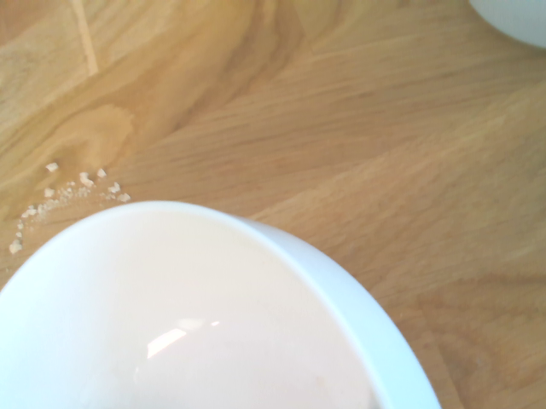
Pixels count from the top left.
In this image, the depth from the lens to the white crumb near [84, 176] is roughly 236mm.
